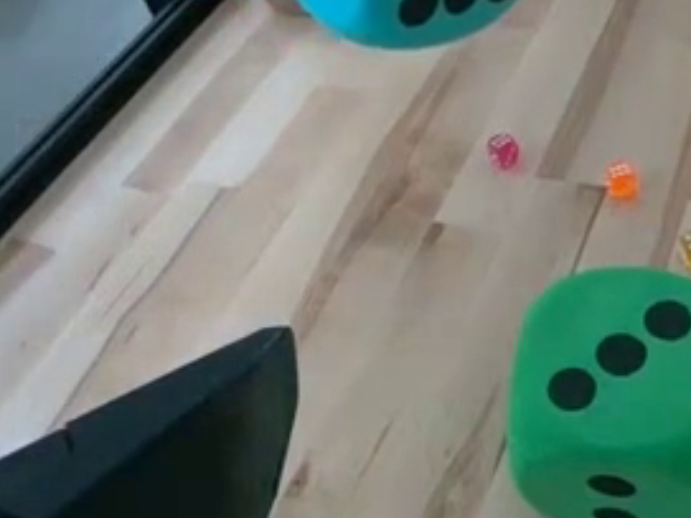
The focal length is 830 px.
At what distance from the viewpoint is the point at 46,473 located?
73 mm

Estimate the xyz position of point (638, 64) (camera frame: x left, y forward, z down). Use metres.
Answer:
(-0.180, 0.480, -0.120)

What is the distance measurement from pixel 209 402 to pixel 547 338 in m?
0.221

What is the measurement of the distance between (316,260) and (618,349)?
0.716 ft

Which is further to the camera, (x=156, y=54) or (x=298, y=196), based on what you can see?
(x=156, y=54)

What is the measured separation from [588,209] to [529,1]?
20.4 centimetres

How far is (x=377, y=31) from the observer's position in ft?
0.944

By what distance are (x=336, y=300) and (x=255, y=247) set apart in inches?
2.78

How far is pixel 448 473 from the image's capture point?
1.174 feet

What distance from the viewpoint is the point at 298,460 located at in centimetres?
38.8

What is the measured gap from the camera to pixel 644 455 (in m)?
0.254

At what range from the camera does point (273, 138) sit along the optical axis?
1.790 feet

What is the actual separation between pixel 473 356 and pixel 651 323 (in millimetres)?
123

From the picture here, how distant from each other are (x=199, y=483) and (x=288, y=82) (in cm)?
51.6

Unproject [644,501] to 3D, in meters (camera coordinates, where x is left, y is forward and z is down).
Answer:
(-0.102, 0.273, 0.084)

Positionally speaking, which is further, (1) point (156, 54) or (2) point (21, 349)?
(1) point (156, 54)

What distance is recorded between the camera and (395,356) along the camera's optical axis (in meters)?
0.406

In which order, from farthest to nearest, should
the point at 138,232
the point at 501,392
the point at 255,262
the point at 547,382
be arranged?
1. the point at 138,232
2. the point at 255,262
3. the point at 501,392
4. the point at 547,382

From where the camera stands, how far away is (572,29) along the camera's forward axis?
0.521m

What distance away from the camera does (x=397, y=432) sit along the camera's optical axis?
0.379m

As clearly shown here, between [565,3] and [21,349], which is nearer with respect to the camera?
[21,349]

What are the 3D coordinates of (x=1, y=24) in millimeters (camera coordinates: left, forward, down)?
(1085, 2866, -762)

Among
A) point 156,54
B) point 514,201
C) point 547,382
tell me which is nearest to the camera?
point 547,382
